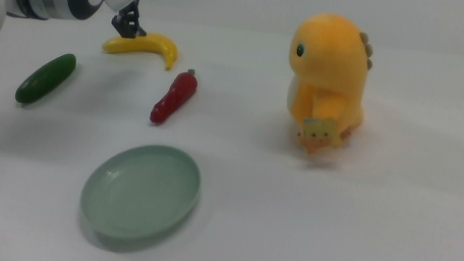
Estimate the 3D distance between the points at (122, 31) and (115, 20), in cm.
3.1
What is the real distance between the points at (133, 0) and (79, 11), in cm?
21.3
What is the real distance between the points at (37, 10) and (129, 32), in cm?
22.9
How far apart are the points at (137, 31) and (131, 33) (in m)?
0.035
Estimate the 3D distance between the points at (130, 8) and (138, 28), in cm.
4.8
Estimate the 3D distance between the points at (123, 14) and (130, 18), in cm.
3.1
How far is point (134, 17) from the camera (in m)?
1.209
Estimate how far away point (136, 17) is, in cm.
120.8
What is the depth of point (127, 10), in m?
1.185
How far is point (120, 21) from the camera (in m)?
1.173
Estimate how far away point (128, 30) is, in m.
1.190
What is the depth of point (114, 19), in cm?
117.5
